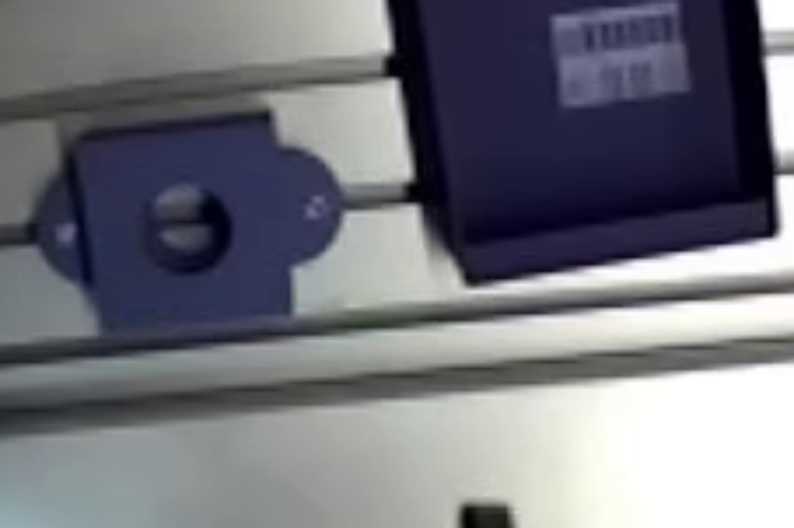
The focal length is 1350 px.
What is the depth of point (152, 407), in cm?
54.1
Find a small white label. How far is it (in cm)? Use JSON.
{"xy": [620, 50], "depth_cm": 49.3}
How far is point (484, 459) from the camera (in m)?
0.55
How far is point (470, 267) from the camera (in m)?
0.50
